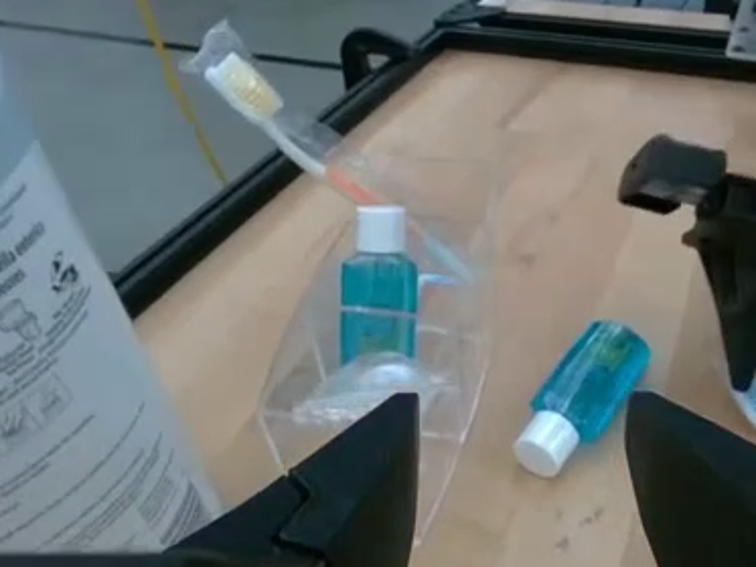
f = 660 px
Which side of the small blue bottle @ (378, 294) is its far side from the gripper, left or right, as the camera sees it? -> Left.
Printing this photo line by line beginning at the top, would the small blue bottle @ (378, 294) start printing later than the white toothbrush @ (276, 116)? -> Yes.
